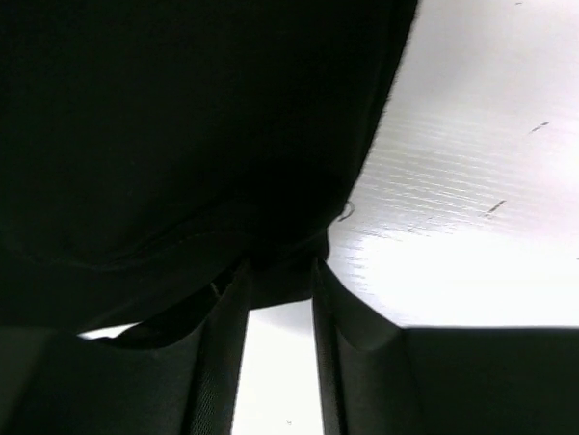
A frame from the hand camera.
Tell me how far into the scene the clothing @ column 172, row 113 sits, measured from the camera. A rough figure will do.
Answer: 14 centimeters.
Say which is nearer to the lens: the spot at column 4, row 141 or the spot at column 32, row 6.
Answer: The spot at column 32, row 6.
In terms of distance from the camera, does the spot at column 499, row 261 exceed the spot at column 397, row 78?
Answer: Yes.
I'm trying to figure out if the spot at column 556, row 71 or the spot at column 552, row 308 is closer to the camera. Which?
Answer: The spot at column 556, row 71.
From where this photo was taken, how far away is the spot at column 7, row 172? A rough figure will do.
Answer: 16 centimeters.
